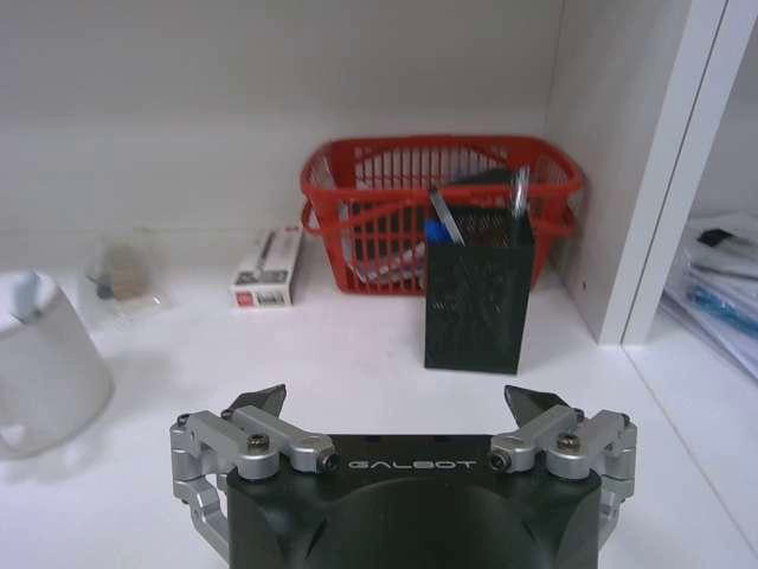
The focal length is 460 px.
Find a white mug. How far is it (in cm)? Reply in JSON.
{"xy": [42, 381], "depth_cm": 29.1}
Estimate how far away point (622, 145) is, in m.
0.34
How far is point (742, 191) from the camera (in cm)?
54.9
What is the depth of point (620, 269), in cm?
34.6
